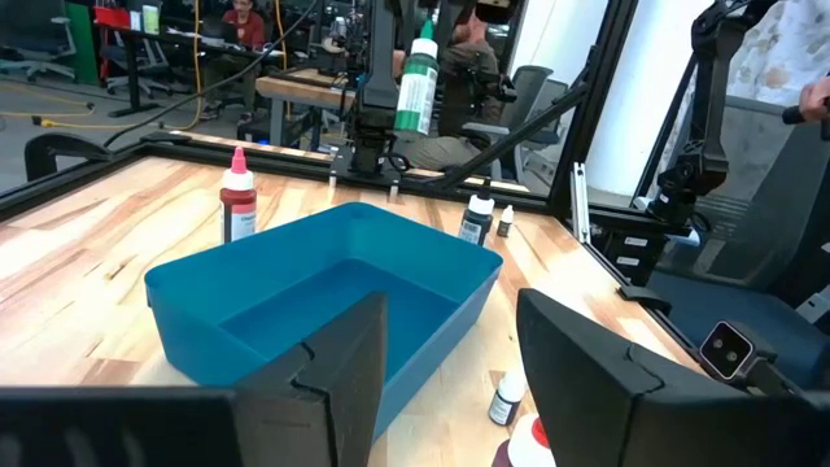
How far off are the gripper fingertips from the bottle at pixel column 237, row 195? (Unit: cm) Answer in a sentence.
=> The separation between the fingertips and the bottle at pixel column 237, row 195 measures 32.2 cm.
fingertips to the white cap at pixel column 424, row 46 under 78 cm?
=> yes
